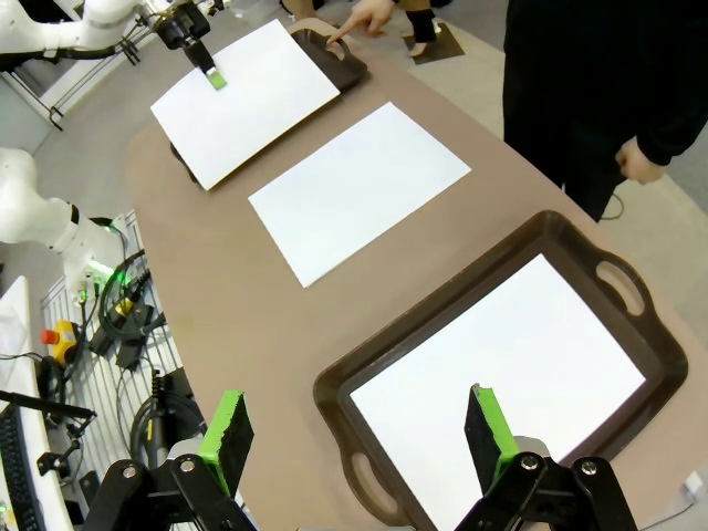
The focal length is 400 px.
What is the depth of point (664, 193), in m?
1.314
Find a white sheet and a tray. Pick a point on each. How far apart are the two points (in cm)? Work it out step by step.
White sheet: at (372, 176), depth ≈ 60.3 cm
Tray: at (657, 354), depth ≈ 37.9 cm
Gap in the image plane ≈ 41.9 cm
Depth gap = 60.3 - 37.9 = 22.4 cm
Total distance = √(gap in the image plane² + depth gap²) = √(41.9² + 22.4²) = 47.5 cm
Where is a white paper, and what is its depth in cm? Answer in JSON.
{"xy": [529, 342], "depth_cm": 43.8}
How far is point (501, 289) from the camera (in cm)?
47.3
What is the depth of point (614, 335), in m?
0.408
